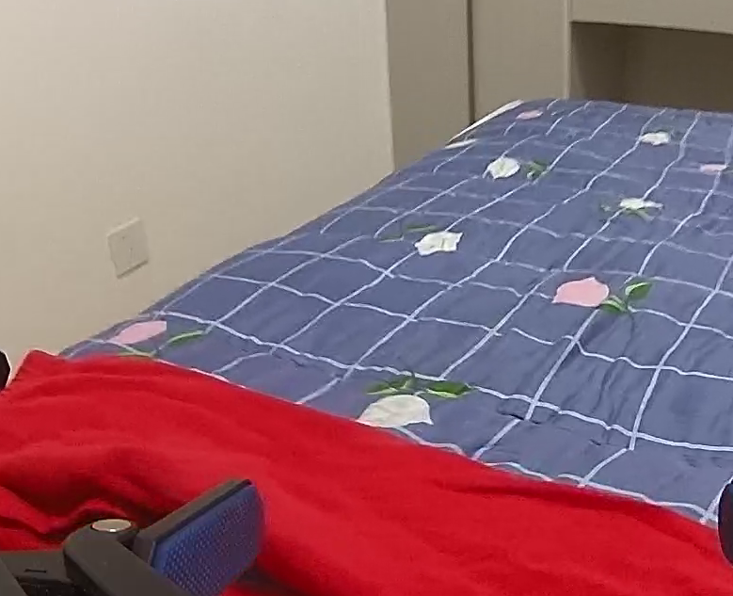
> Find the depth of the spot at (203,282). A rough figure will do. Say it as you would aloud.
Six hundred twenty-five millimetres
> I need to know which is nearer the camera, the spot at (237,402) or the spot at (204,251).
The spot at (237,402)
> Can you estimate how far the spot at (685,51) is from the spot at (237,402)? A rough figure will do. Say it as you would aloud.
One thousand seven hundred nine millimetres
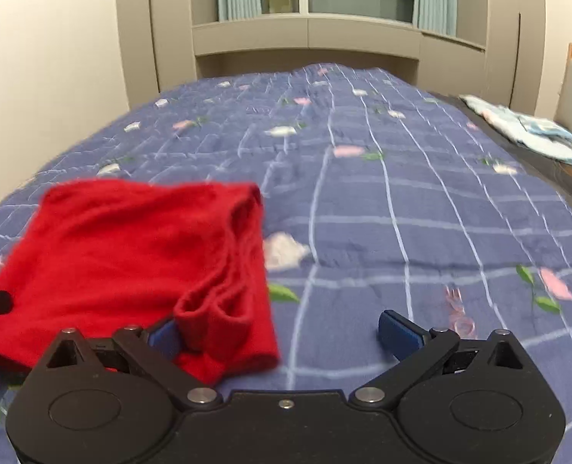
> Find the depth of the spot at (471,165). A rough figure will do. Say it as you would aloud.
Three hundred thirty-seven millimetres
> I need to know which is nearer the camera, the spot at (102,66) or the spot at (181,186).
The spot at (181,186)
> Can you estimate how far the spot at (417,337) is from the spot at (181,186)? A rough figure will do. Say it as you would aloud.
One hundred ninety-two millimetres
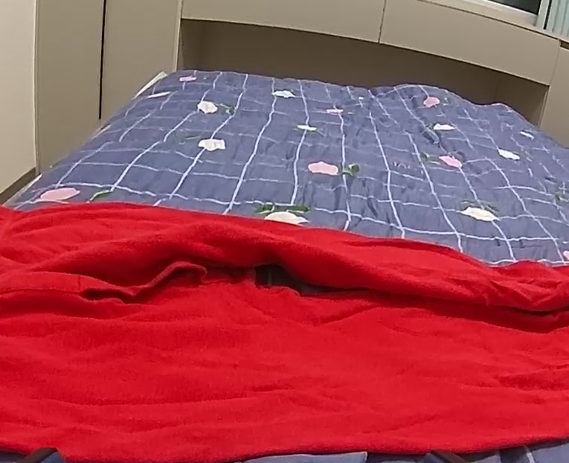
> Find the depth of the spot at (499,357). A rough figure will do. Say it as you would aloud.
Three hundred ninety-seven millimetres
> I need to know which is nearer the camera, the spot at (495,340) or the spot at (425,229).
The spot at (495,340)
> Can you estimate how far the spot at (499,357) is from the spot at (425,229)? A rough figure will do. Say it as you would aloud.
Two hundred forty-four millimetres
